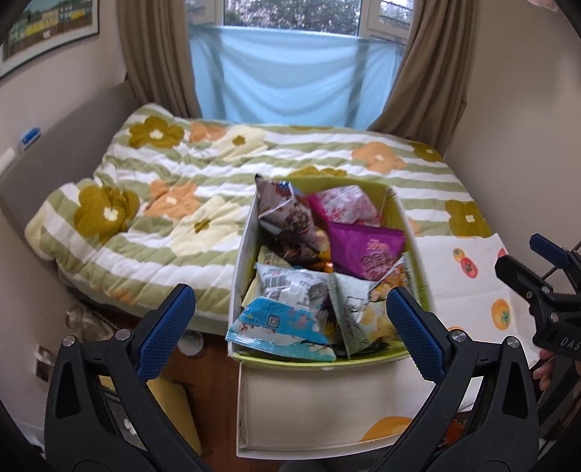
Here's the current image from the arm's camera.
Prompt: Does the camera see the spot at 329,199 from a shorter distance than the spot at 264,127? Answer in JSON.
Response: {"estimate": true}

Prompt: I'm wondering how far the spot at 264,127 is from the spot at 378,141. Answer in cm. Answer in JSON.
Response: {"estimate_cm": 61.1}

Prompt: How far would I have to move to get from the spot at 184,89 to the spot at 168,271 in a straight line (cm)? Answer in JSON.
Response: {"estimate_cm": 114.5}

